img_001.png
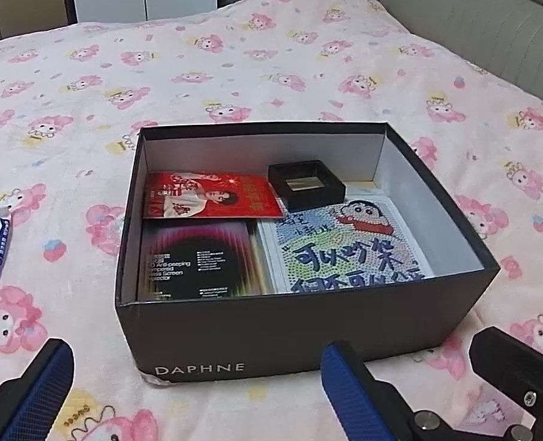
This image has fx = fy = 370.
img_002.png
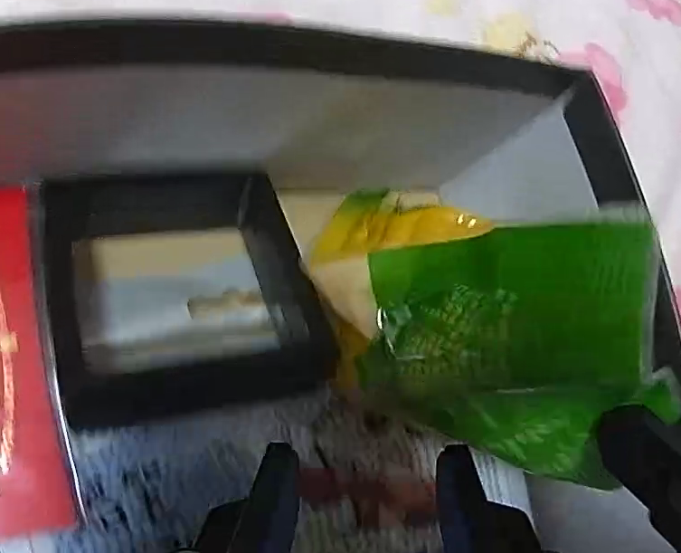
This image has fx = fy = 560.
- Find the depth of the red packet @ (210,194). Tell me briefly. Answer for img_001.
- Looks like 39.1 cm.
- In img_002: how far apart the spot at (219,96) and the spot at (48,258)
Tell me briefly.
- approx 5.9 cm
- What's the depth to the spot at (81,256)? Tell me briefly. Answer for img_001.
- It's roughly 35.1 cm from the lens.
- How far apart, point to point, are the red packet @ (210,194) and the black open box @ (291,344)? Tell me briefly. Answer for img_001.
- Roughly 19.1 cm.
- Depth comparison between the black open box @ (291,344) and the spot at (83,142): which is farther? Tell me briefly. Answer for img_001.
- The spot at (83,142) is the farther one.
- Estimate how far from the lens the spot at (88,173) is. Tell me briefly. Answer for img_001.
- It's roughly 45.7 cm from the lens.
